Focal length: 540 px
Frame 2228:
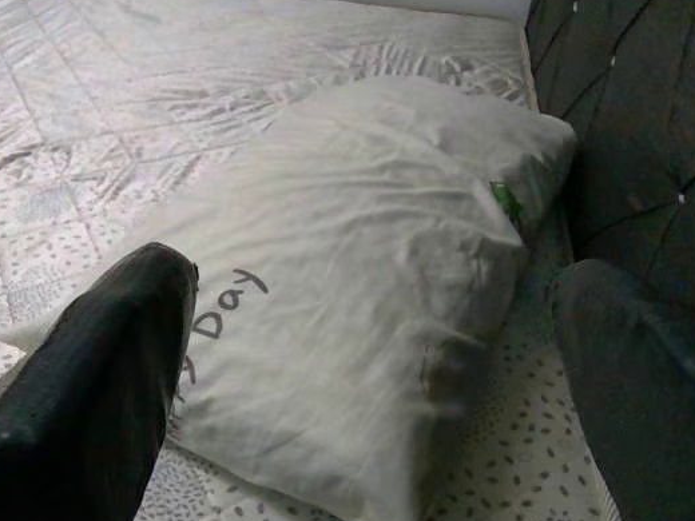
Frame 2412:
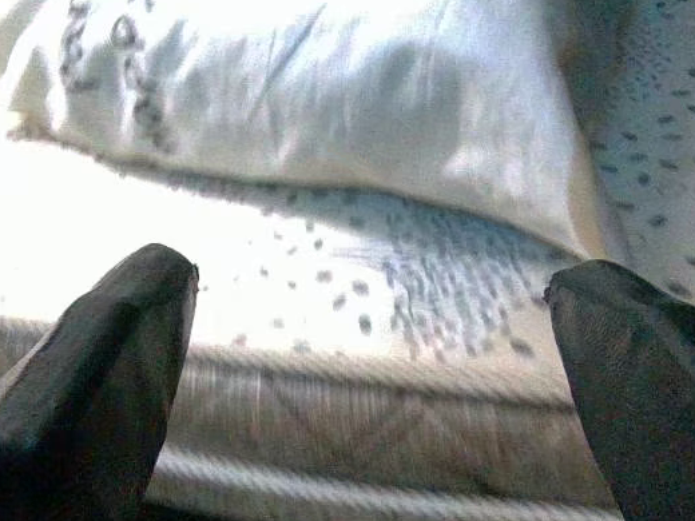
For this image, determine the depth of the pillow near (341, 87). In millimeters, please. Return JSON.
{"result_mm": 194}
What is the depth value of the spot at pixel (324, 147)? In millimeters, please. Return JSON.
{"result_mm": 218}
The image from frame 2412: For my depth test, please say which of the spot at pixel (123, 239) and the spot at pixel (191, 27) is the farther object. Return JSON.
{"result": "spot at pixel (123, 239)"}
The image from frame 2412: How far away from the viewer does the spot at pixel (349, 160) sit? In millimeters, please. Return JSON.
{"result_mm": 220}
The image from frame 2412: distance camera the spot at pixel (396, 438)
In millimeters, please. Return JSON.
{"result_mm": 215}
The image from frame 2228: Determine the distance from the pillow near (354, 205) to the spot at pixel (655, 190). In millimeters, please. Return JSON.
{"result_mm": 270}
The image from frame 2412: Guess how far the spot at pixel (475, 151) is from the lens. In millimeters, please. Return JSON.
{"result_mm": 189}
